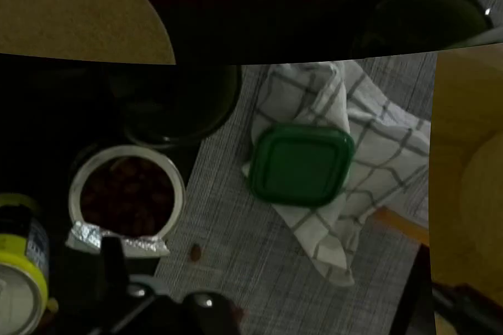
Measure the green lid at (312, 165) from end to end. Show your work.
Real size ≈ 7.9 cm
Edges: (253, 159), (347, 170)
Size in pixels = sqrt((347 - 253)^2 + (170 - 159)^2) = 95 px
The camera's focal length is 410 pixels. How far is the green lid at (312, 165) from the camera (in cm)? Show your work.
Distance from the camera = focal length * real size / size in pixels = 410 * 7.9 / 95 = 34.1 cm
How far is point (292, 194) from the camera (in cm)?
34.9
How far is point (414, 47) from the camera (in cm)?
33.5
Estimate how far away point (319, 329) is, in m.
0.41
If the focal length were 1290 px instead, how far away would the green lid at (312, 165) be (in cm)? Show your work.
Distance from the camera = focal length * real size / size in pixels = 1290 * 7.9 / 95 = 107.3 cm
